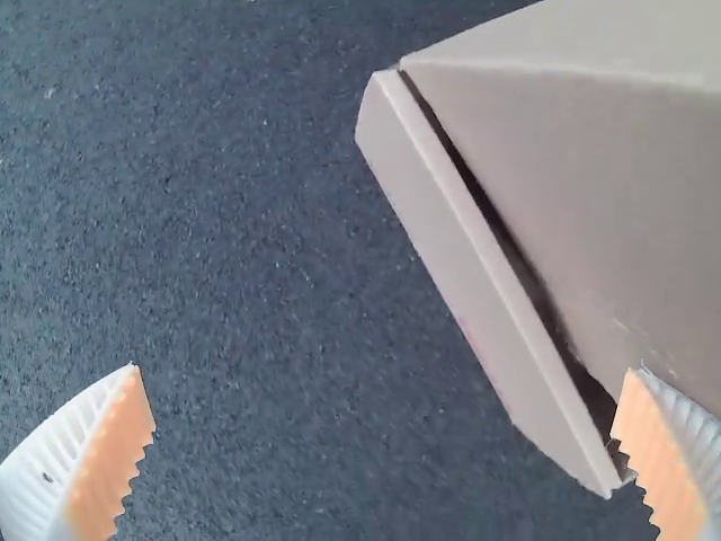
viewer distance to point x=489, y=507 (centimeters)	23.5
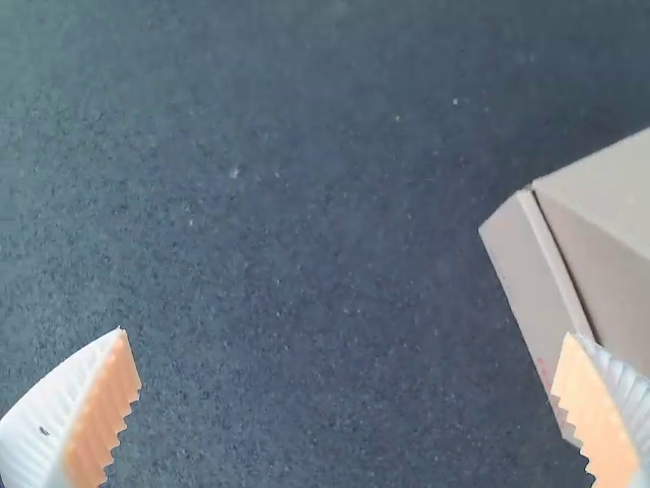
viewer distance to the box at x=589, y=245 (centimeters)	20.1
